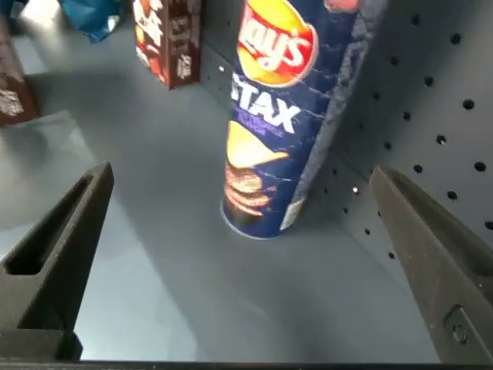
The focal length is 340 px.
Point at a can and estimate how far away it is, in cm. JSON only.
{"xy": [305, 37], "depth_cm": 15.3}
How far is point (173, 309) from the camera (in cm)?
25.2
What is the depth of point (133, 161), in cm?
34.8
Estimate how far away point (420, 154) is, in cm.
22.0
